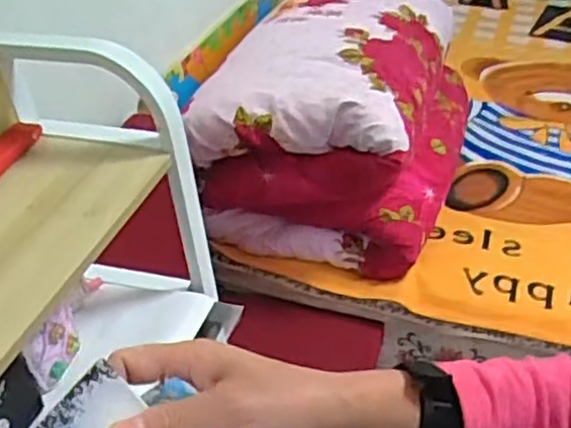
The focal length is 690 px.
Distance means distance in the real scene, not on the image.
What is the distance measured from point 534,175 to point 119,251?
117.1cm

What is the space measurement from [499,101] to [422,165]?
0.748 metres

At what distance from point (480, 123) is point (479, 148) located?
0.146m

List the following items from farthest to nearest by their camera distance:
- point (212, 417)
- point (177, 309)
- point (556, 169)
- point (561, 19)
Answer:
point (561, 19) → point (556, 169) → point (177, 309) → point (212, 417)

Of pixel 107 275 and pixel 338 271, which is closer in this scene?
pixel 107 275

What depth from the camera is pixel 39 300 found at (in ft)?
1.907

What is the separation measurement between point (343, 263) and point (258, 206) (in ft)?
0.689

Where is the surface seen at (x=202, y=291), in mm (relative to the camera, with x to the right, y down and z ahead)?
(-103, 97, 857)

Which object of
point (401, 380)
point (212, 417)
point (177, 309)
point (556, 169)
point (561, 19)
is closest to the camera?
point (212, 417)

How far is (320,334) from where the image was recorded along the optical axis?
144.4cm

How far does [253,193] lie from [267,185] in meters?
0.052

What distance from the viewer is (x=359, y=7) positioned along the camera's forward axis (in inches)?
60.10

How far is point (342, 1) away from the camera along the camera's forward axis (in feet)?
5.133

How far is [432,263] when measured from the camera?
1.396 meters

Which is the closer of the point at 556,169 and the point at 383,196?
the point at 383,196

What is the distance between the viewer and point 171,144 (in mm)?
749

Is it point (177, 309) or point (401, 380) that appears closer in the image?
point (401, 380)

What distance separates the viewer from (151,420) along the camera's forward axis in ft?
1.074

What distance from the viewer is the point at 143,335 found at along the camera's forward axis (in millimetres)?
820

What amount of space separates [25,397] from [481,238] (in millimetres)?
1049

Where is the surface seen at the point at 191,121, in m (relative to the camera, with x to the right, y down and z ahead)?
(-0.175, -0.169, 1.334)

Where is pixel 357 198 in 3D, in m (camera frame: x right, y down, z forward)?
(0.141, -0.029, 1.376)

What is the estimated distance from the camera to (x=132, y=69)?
713 mm
